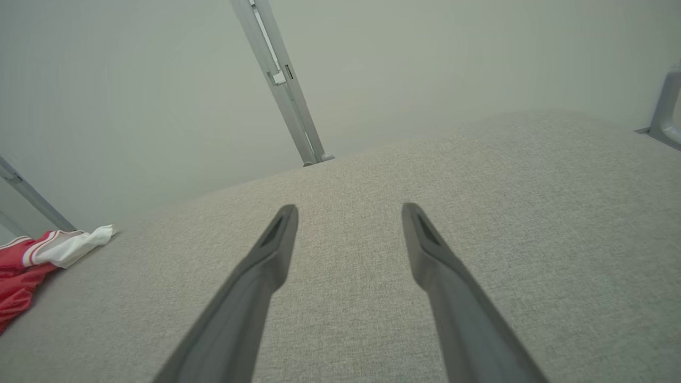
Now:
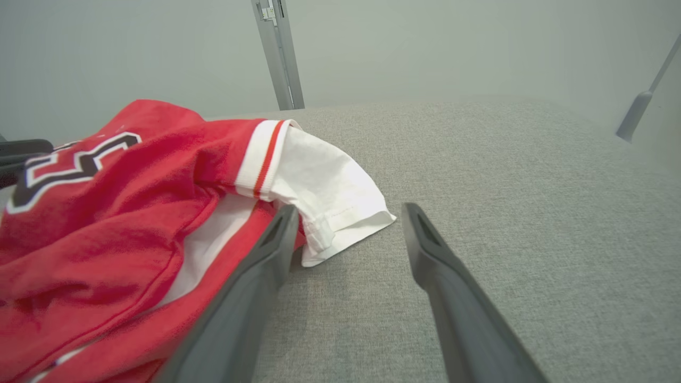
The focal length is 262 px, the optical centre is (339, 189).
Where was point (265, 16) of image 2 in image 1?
[276, 81]
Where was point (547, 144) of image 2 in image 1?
[571, 167]
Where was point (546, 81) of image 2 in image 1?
[563, 82]
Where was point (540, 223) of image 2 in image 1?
[574, 265]
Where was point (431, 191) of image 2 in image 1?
[455, 243]
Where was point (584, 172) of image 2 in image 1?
[616, 194]
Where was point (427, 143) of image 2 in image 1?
[445, 187]
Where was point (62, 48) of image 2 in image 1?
[109, 140]
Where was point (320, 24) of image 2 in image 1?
[326, 77]
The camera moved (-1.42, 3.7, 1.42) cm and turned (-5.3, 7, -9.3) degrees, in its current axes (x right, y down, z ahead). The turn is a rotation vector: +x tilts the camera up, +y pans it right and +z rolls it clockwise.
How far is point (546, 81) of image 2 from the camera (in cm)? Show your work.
Match in image 1: (563, 82)
Lens distortion: too large to triangulate
Depth ≈ 62.6 cm
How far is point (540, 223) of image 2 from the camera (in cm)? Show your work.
Match in image 1: (574, 265)
Lens distortion: too large to triangulate
Depth ≈ 19.5 cm
